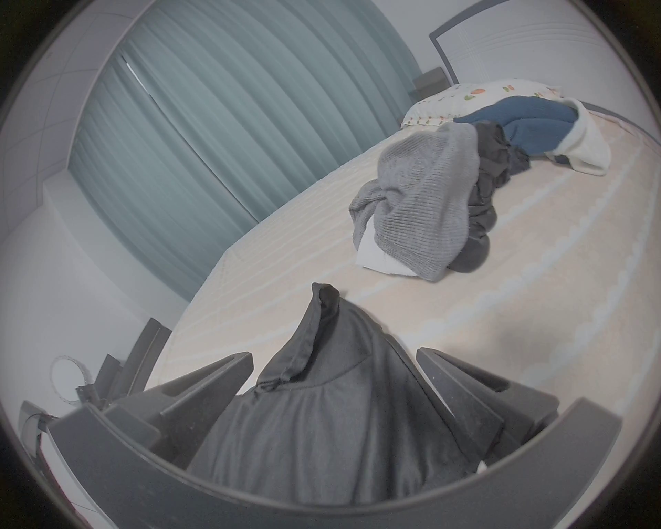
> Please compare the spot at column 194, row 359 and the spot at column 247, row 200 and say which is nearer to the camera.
the spot at column 194, row 359
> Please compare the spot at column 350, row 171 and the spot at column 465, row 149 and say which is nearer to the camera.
the spot at column 465, row 149
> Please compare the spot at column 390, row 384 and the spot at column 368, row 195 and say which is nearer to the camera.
the spot at column 390, row 384
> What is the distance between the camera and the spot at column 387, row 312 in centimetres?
18.8 cm
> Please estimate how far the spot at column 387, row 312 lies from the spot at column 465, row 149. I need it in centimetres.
20.3 cm
